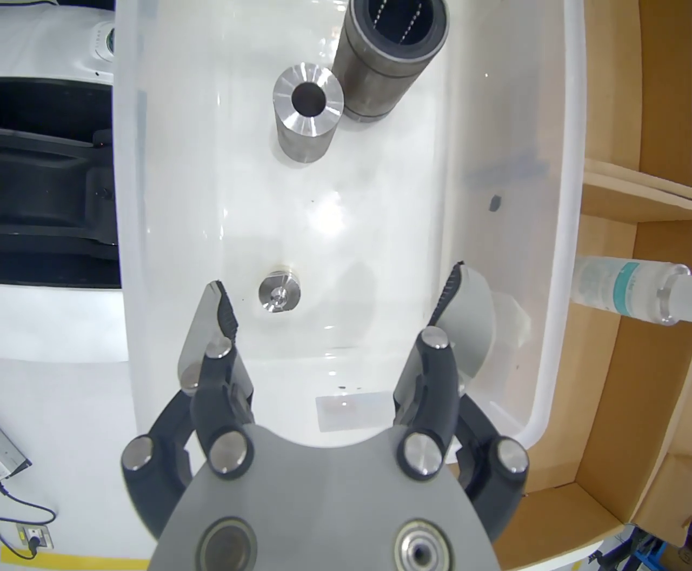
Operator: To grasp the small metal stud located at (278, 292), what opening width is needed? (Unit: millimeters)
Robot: Around 26 mm
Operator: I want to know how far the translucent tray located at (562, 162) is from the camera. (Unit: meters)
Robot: Around 0.111 m
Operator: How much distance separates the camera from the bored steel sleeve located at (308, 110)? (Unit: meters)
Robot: Around 0.142 m
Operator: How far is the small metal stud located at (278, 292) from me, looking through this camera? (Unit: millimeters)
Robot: Around 158 mm
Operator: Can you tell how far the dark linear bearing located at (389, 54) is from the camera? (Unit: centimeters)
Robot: Around 12.0 cm
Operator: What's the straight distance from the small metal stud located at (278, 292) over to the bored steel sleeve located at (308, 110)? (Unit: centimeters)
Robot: Around 10.6 cm
